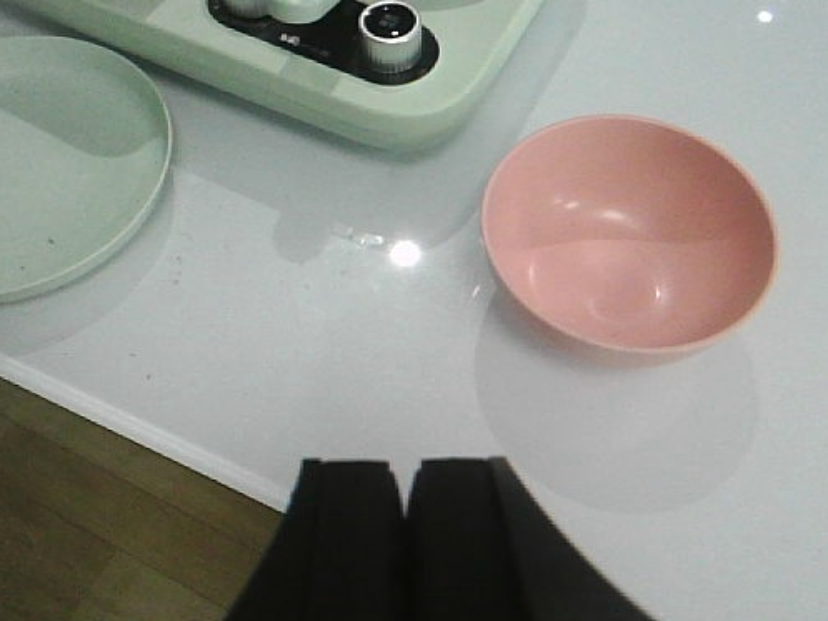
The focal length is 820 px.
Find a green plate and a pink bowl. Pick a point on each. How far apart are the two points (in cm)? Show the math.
Green plate: pixel (15, 154), depth ≈ 47.0 cm
Pink bowl: pixel (630, 235), depth ≈ 43.0 cm
Offset in the image plane ≈ 34.2 cm
Depth offset = 47.0 − 43.0 = 4.0 cm
Distance = √(offset in the image plane² + depth offset²) = √(34.2² + 4.0²) = 34.4 cm
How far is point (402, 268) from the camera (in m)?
0.437
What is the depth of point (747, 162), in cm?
47.5
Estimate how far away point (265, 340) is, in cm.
41.4
